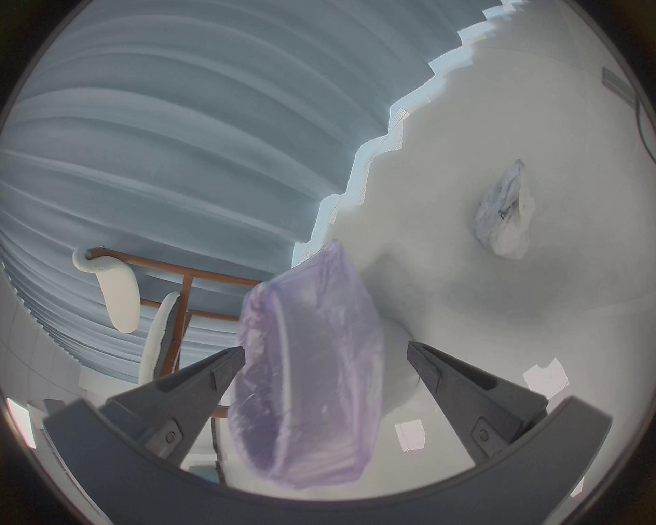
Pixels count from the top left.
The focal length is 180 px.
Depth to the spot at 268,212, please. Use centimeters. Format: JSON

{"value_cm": 52.6}

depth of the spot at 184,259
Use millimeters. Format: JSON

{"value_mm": 529}

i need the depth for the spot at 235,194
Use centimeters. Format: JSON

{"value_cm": 46.3}

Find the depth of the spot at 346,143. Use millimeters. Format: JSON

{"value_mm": 470}

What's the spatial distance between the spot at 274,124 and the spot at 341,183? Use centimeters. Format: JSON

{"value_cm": 24.4}

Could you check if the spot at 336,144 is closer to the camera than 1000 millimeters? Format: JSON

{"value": true}

